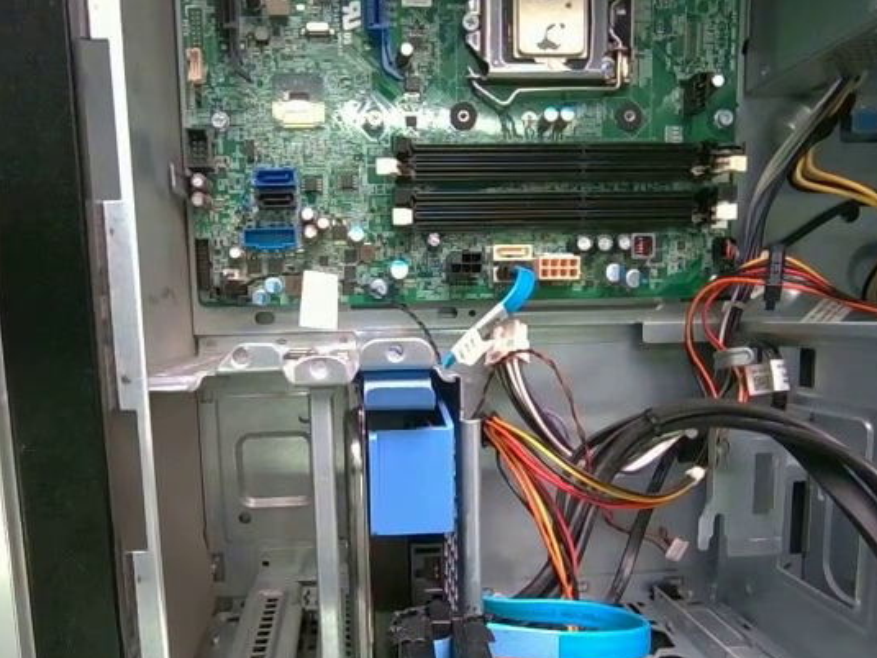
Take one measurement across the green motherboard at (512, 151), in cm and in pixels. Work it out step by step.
True size ≈ 23.9 cm
Opposite edges: (186, 151), (736, 151)
Size in the image = 736 - 186 = 550 px
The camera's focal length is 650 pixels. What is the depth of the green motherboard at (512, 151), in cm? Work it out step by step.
Distance from the camera = focal length · true size / size in the image = 650 · 23.9 / 550 = 28.2 cm
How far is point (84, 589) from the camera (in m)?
0.140
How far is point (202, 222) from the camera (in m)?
0.284
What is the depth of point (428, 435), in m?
0.158
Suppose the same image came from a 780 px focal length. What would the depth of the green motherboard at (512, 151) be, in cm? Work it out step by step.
Distance from the camera = focal length · true size / size in the image = 780 · 23.9 / 550 = 33.9 cm
